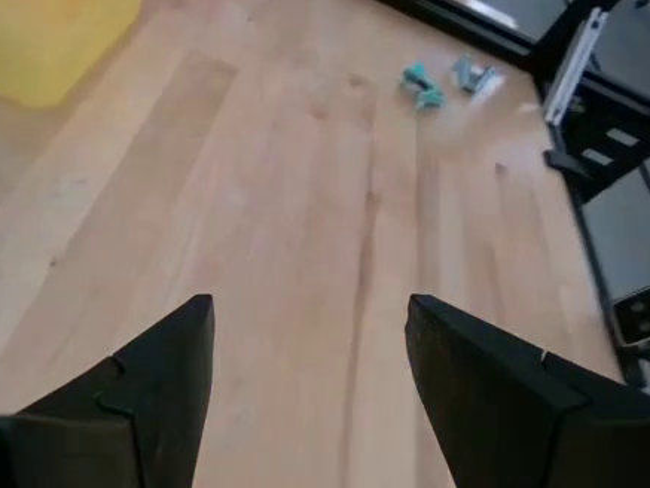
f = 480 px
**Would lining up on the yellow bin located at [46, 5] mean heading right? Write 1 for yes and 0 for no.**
0

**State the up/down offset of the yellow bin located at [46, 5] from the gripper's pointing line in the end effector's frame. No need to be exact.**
up 4 in

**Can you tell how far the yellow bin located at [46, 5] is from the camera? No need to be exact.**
roughly 16 in

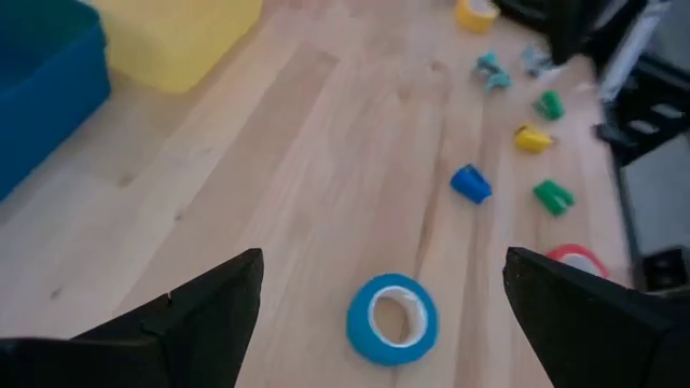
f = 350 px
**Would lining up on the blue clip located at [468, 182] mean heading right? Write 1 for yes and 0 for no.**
1

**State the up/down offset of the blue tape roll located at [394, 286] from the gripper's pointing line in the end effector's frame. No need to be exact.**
down 4 in

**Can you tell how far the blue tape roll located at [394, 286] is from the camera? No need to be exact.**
roughly 10 in

